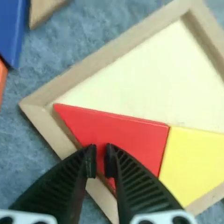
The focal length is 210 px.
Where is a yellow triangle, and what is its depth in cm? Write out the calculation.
Location: (202, 158)
Edges: (202, 196), (212, 132)
Span in the image = √((212 - 202)² + (196 - 132)²) = 65 px
Actual span ≈ 3.9 cm
Depth = focal length × actual span / span in the image = 210 × 3.9 / 65 = 12.6 cm
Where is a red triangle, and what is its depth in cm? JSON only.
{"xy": [119, 135], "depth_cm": 11.8}
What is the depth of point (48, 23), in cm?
11.5
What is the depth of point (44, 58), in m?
0.118
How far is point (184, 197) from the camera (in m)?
0.125
